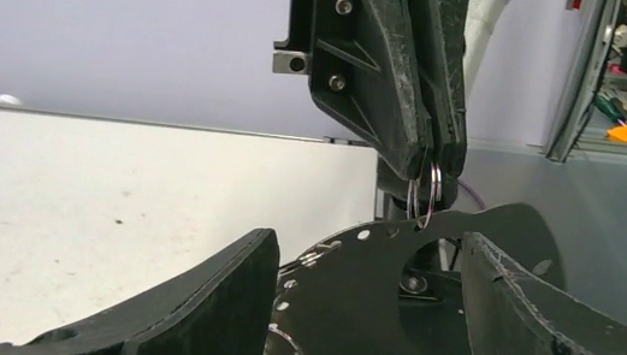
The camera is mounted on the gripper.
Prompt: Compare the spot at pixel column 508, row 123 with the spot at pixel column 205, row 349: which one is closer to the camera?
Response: spot at pixel column 205, row 349

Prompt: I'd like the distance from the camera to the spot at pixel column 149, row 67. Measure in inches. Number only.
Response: 34.9

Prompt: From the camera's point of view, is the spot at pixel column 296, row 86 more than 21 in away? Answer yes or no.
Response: yes

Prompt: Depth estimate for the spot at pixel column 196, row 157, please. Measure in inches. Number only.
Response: 30.9

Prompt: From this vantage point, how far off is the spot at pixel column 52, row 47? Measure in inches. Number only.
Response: 35.2

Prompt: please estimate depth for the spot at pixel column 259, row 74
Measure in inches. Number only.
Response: 34.0

